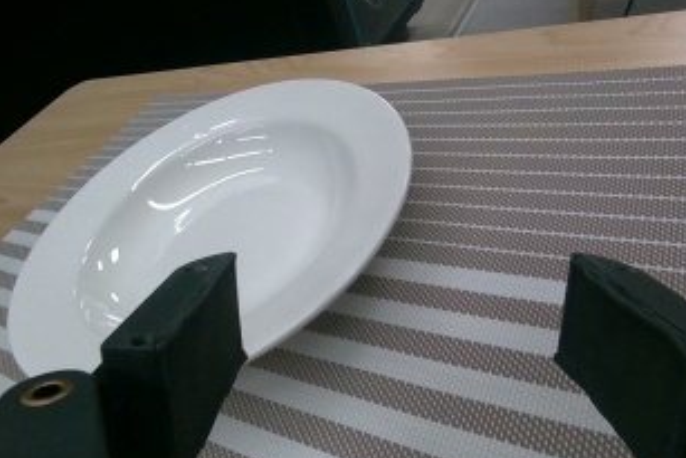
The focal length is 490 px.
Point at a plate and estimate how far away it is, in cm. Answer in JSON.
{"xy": [269, 177], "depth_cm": 28.8}
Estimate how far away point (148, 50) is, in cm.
133.6
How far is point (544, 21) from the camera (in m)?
1.555
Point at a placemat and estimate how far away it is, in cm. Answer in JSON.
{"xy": [410, 416], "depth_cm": 17.4}
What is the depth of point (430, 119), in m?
0.293
